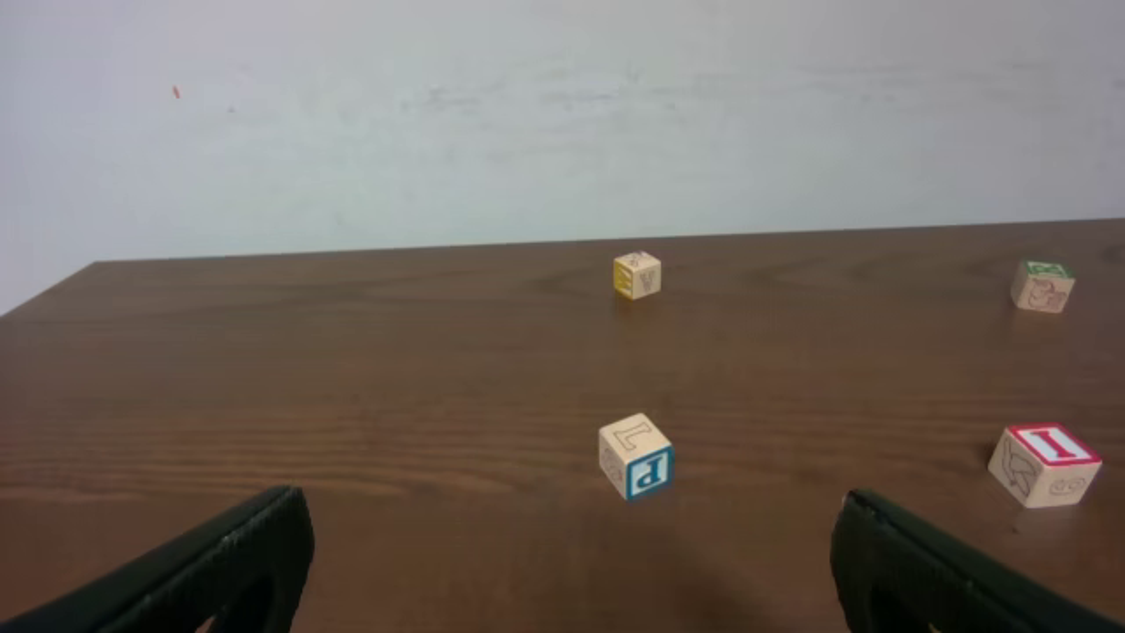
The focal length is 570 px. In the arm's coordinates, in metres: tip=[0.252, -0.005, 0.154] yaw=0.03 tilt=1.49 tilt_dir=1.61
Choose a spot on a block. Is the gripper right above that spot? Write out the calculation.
Block: at (1045, 465)
Going straight down, the gripper lands: below the image
Offset right in the image ≈ 0.231 m
Offset up in the image ≈ 0.140 m
Image right, in the arm's axes = (cos(yaw), sin(yaw)) = (cos(0.03), sin(0.03)) = (1.000, 0.030)
Image up, in the arm's axes = (-sin(yaw), cos(yaw)) = (-0.030, 1.000)
Move = offset right × image right + offset up × image up = 0.231 × (1.000, 0.030) + 0.140 × (-0.030, 1.000) = (0.227, 0.147) m
Target = tip + move = (0.252, -0.005) + (0.227, 0.147) = (0.479, 0.142) m
Length of the move = √(0.227² + 0.147²) = 0.270 m
Lined up (within 0.02 m)? 0.270 ≥ 0.02, so no
